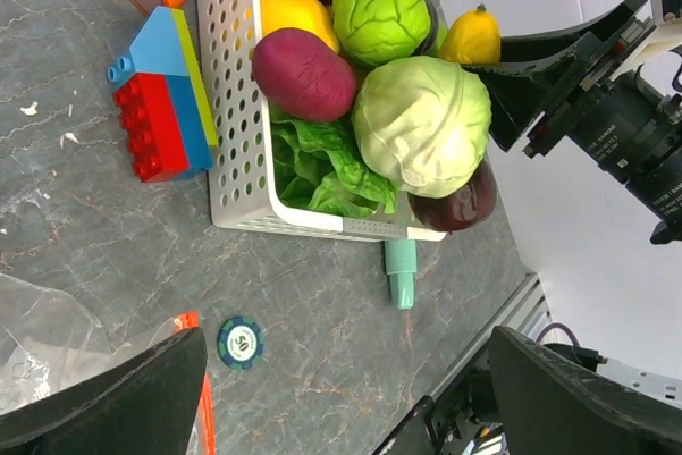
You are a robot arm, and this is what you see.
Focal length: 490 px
> Please say if the matte magenta sweet potato at x=303, y=74 is on the left or right of the tool.
I'd say left.
> Left/right offset of the blue chip with respect to the end effector?
It's 8 centimetres left.
> can u tell if the blue block at x=179, y=84 is left or right of gripper
Should be left.
